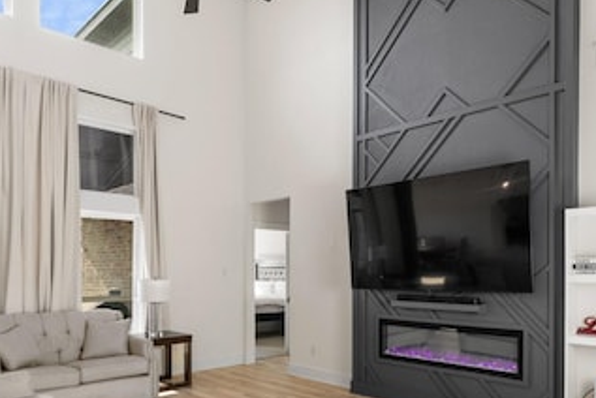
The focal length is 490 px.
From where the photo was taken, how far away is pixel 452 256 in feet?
13.8

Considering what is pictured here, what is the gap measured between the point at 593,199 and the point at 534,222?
45 cm

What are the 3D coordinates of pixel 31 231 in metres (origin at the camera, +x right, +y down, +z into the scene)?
(-2.70, 0.37, 5.03)

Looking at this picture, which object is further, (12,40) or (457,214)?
(12,40)

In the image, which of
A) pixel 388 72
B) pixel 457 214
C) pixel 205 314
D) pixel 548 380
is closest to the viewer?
pixel 548 380

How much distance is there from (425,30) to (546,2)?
1125 millimetres

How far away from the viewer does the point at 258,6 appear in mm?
7242

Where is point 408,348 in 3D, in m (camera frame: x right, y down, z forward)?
(1.11, 1.50, 4.64)

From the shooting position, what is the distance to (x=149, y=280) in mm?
5367

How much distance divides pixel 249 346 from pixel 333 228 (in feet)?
7.54

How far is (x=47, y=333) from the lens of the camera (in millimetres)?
4662

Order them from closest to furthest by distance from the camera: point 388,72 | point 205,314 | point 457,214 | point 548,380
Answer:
point 548,380
point 457,214
point 388,72
point 205,314

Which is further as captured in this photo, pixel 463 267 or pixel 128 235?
pixel 128 235

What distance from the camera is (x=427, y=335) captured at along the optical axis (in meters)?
4.54

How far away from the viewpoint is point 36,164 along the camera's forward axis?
5.23 meters

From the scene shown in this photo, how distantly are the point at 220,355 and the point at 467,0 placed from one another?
4.97 m

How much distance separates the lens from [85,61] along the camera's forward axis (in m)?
5.86

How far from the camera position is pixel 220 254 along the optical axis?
21.9 feet

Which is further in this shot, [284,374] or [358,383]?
[284,374]

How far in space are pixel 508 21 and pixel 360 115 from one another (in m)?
1.66

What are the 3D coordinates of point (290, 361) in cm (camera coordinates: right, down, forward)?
(-9, 207, 589)

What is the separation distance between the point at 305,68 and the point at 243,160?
157cm

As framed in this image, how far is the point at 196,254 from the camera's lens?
254 inches
